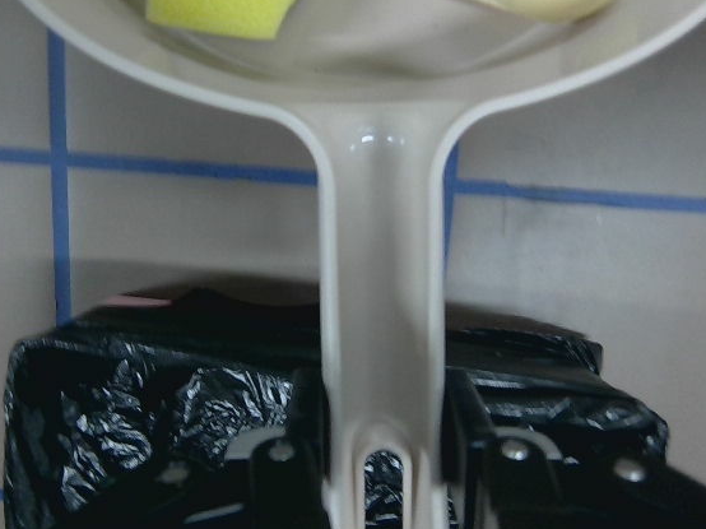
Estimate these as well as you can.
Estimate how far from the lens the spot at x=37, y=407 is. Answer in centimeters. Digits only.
30.1
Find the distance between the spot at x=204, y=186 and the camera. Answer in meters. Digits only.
0.364
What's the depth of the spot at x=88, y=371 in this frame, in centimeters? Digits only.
29.8
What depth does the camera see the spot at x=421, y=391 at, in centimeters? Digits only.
15.5
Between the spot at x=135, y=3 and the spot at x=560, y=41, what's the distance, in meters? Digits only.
0.135
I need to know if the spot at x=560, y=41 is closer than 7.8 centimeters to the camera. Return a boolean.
False
